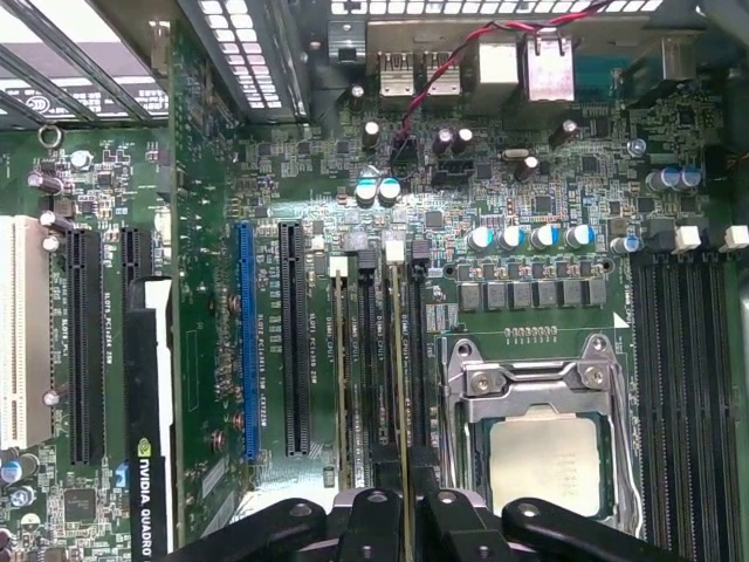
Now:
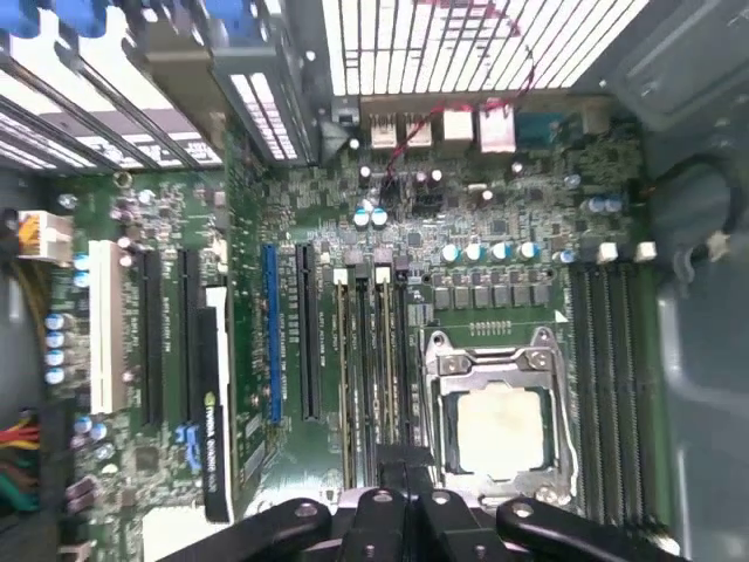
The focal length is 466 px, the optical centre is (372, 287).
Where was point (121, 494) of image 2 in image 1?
[45, 552]
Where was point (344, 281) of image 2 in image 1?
[344, 273]
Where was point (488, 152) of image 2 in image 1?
[538, 102]
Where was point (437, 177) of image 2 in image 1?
[466, 137]
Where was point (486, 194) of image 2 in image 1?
[529, 161]
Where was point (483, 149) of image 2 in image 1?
[532, 97]
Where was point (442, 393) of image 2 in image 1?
[470, 420]
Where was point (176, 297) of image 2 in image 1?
[119, 293]
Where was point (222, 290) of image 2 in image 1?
[166, 285]
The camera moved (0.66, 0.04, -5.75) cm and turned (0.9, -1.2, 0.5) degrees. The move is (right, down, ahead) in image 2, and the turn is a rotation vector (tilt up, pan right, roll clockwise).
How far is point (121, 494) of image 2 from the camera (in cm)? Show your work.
Match in image 1: (45, 552)
Lens distortion: small
With the camera's turn undone = (45, 552) rotated by (-0.9, 1.2, -0.5) degrees = (59, 561)
Shift in y = 561 - 494 = 67 px
Pixels from centre = 561 - 287 = 274 px
Depth = (focal length * move down - pixels from centre * move ahead) / shift = (466 * 0.04 - 274 * (-5.75)) / 67 = (18.64 - (-1575.5)) / 67 = 1594.14 / 67 = 23.8 cm
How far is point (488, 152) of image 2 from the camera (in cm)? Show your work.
Match in image 1: (538, 102)
Lens distortion: small
With the camera's turn undone = (538, 102) rotated by (-0.9, 1.2, -0.5) degrees = (546, 108)
Shift in x = 546 - 488 = 58 px
Pixels from centre = 546 - 372 = 174 px
Depth = (focal length * move right - pixels from centre * move ahead) / shift = (466 * 0.66 - 174 * (-5.75)) / 58 = (307.56 - (-1000.5)) / 58 = 1308.06 / 58 = 22.6 cm
